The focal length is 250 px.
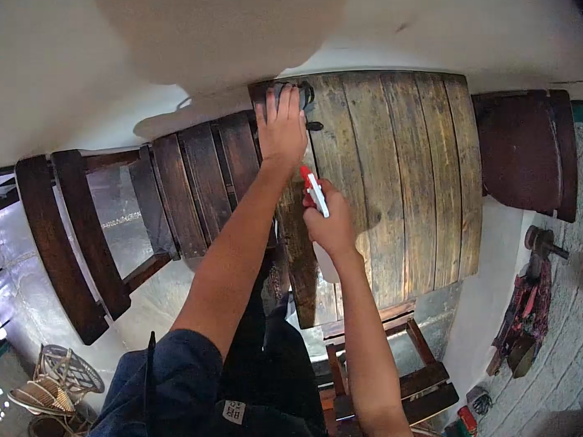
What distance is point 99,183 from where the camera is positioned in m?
1.071

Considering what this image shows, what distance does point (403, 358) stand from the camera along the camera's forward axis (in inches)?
64.21

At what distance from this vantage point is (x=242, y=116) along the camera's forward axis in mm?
746

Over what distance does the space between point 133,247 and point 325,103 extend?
4.108ft

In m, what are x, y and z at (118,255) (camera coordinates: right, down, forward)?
(-0.984, 0.203, 1.197)

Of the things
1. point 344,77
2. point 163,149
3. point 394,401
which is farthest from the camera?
point 163,149

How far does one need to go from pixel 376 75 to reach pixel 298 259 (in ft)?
1.533

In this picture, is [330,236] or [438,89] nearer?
[330,236]

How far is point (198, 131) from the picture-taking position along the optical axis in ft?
2.441

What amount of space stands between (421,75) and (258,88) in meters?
0.408

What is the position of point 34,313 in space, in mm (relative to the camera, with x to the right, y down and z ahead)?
(-2304, 841, 1266)

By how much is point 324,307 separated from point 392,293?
0.635 feet

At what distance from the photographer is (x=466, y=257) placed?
0.643 m

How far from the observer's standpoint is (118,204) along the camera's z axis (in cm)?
113.5

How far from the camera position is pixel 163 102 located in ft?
1.527

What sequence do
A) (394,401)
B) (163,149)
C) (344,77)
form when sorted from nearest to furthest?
(394,401)
(344,77)
(163,149)

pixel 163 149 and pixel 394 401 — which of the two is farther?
pixel 163 149

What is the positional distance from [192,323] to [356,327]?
216 mm

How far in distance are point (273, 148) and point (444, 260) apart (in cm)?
56.4

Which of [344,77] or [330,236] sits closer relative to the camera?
[330,236]

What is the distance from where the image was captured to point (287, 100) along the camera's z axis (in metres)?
0.450

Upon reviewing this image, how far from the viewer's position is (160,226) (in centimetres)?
82.5

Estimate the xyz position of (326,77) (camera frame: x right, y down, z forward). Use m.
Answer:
(0.084, -0.304, 0.483)
